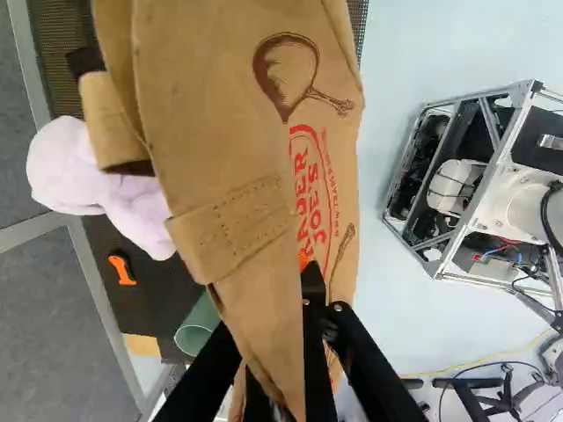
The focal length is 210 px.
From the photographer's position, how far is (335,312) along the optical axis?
123 millimetres

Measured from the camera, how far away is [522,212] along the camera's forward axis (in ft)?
1.61

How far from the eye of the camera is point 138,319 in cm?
62.1

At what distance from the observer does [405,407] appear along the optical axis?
77 mm

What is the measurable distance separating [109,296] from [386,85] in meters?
1.30

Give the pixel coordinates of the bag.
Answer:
(207, 115)

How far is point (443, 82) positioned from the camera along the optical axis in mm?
912

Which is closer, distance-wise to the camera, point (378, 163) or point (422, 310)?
point (378, 163)

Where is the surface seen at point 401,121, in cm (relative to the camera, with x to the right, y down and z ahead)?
(52.7, -45.5, 97.8)

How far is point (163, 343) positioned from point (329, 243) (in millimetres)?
691

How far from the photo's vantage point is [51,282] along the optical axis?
1.585 feet

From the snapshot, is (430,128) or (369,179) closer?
(430,128)

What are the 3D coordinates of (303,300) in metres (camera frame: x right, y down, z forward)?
(0.009, 0.052, 0.133)

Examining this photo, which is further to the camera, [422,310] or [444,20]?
[422,310]

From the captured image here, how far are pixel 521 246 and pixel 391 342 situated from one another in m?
1.15

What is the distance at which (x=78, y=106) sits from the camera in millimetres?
414

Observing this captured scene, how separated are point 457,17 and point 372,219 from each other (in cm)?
93.2

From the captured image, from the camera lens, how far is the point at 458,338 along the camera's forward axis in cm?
145.8
